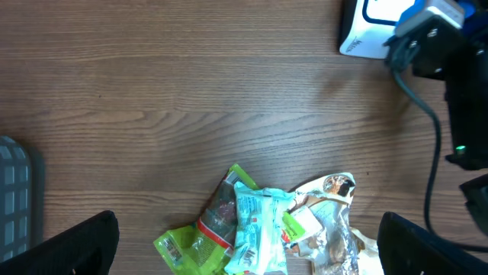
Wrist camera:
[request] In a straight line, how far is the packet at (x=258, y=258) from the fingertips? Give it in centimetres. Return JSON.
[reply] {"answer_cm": 25.3}
